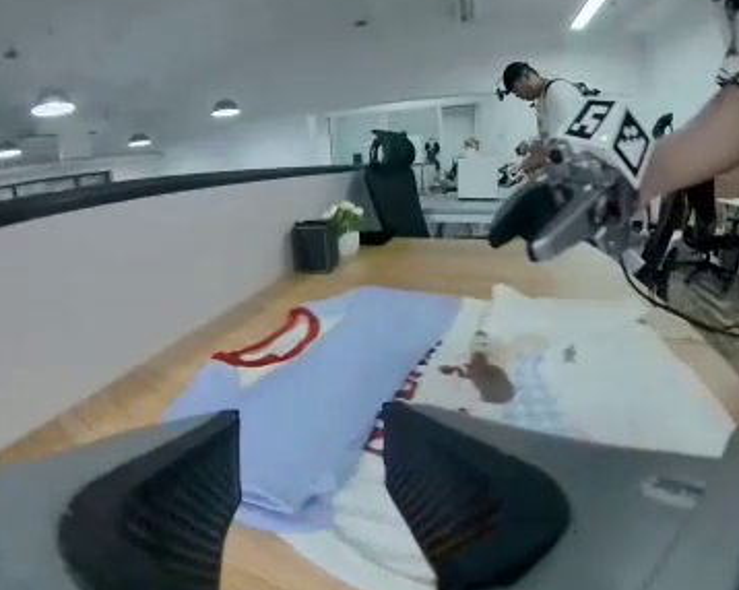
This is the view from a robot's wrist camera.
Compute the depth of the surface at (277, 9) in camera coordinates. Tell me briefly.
The z-distance from the camera to the surface at (277, 9) is 3.10 metres.
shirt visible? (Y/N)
Y
